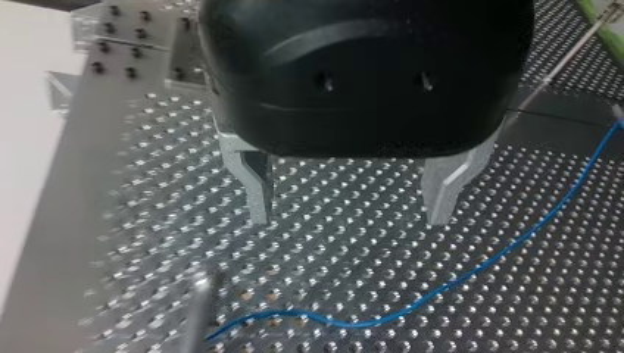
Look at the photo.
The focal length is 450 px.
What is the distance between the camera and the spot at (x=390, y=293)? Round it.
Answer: about 37 cm
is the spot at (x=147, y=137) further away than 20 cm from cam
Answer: yes
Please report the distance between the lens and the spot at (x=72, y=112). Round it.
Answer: about 38 cm
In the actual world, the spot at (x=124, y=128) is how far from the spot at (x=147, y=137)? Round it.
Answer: about 2 cm
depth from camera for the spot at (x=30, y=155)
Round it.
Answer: about 37 cm
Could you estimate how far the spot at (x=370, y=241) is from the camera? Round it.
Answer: about 39 cm
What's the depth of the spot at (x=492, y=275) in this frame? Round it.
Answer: about 41 cm
